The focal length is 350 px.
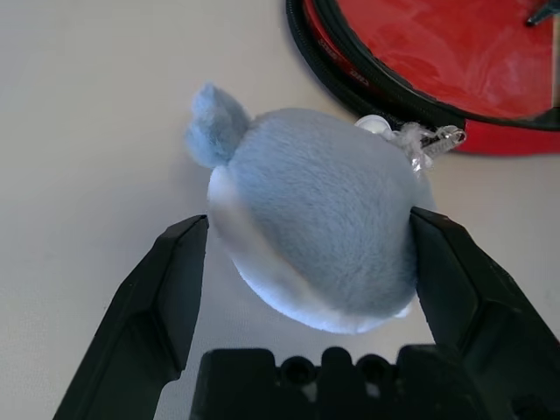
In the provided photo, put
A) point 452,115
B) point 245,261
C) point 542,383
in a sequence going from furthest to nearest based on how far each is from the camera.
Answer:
1. point 452,115
2. point 245,261
3. point 542,383

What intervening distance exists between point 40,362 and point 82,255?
1.68 inches

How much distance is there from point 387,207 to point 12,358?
0.148 m

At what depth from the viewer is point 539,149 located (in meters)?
0.189

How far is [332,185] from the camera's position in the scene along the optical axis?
108 millimetres

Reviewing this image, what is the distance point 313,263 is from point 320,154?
3.5 cm

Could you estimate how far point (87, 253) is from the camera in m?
0.146

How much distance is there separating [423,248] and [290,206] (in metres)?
0.042

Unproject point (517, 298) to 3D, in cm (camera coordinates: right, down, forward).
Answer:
(5.1, 1.8, 7.3)

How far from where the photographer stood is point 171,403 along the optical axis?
13.4 centimetres

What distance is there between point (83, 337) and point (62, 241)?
41 mm

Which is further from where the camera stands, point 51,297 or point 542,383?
point 51,297

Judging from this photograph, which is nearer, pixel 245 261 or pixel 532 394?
pixel 532 394

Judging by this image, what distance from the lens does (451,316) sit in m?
0.086

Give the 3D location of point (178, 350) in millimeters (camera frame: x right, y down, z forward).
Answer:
(-26, 36, 89)

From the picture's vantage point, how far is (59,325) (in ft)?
0.448

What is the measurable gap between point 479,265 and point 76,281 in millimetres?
145

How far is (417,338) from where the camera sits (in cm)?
15.6

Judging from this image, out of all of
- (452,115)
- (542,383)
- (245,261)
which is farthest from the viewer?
(452,115)

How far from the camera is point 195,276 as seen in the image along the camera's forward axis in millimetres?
108

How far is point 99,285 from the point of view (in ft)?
0.469

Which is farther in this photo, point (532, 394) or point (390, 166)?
point (390, 166)

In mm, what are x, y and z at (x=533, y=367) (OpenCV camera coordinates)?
(49, 30, 66)
